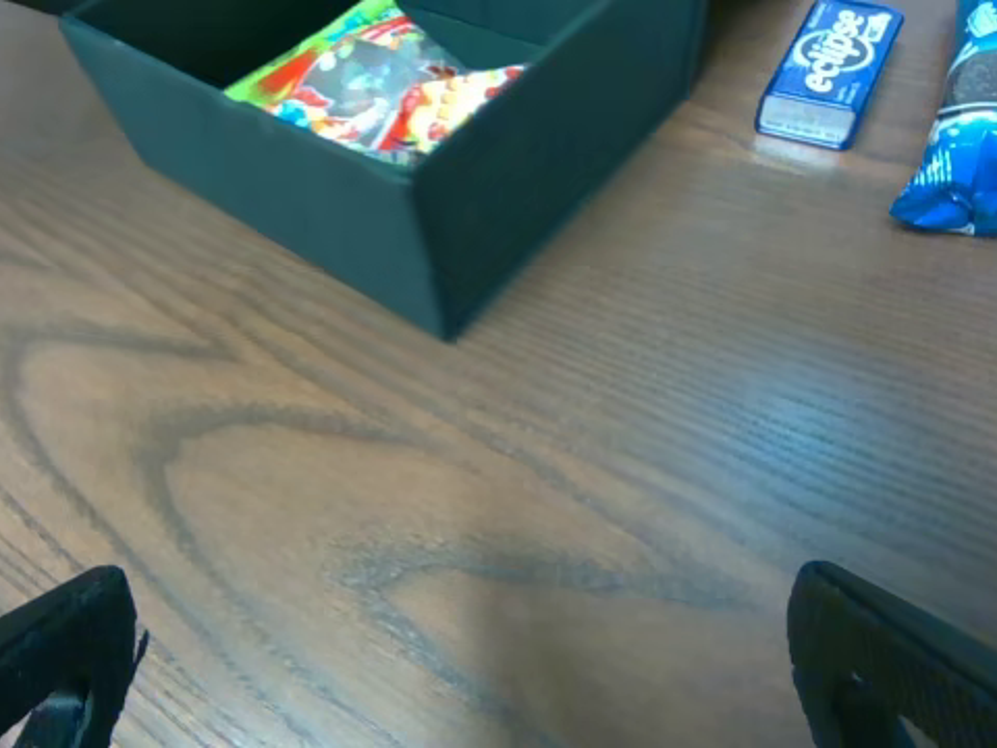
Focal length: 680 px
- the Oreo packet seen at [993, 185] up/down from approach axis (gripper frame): Up 3.5 cm
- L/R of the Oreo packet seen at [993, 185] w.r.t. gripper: Right
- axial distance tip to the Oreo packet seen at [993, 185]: 16.0 cm
